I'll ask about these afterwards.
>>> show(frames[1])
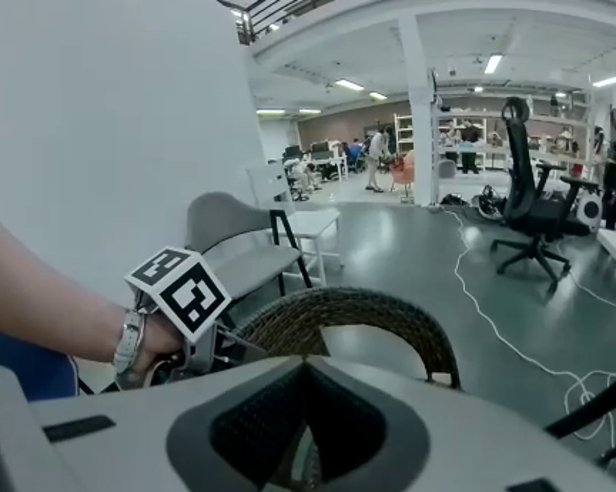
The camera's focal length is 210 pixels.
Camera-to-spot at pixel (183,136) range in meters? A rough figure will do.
0.96 m
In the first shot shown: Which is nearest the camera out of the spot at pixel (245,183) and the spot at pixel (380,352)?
the spot at pixel (380,352)
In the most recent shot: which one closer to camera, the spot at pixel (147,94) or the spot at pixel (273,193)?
the spot at pixel (147,94)
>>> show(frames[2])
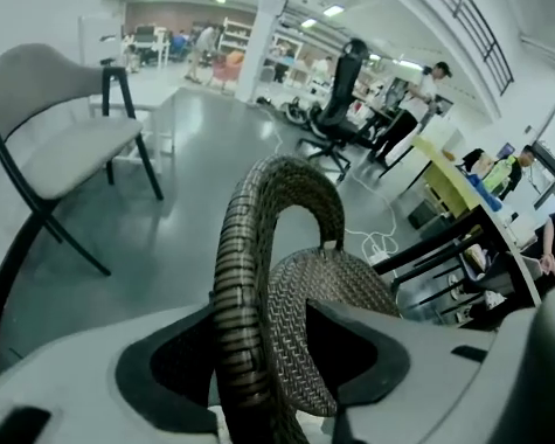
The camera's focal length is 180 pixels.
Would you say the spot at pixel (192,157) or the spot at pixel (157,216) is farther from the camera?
the spot at pixel (192,157)
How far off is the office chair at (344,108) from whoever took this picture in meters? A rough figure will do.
1.27 m
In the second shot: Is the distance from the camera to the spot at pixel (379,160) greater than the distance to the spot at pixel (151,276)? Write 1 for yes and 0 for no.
1
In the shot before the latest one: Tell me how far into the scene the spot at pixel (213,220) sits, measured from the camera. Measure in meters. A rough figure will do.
1.04 m
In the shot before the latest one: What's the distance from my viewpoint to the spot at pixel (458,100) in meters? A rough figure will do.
4.52 m
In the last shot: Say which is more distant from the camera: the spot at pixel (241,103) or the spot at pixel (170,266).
the spot at pixel (241,103)
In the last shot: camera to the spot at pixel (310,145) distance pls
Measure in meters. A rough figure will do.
1.96 m
